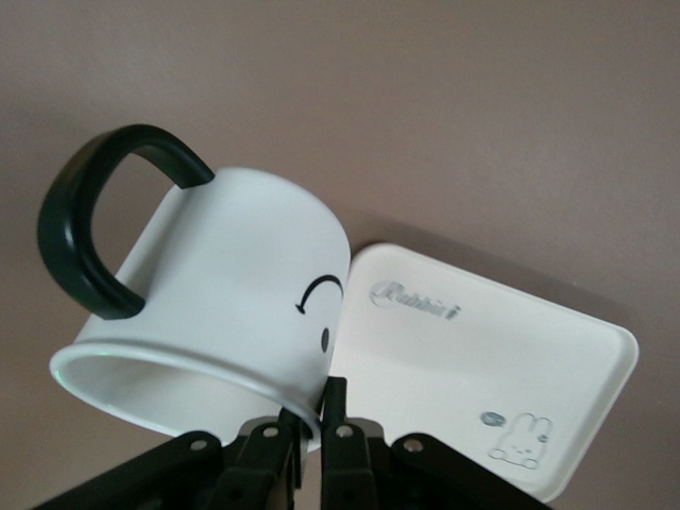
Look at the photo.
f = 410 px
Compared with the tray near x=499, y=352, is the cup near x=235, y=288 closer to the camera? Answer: Yep
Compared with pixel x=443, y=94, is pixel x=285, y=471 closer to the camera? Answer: Yep
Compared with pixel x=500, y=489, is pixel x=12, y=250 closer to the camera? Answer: Nope
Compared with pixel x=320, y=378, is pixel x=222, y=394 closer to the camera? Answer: Nope
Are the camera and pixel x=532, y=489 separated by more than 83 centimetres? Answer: Nope
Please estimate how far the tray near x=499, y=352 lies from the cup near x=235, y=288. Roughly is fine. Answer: Best guess: 35 centimetres.
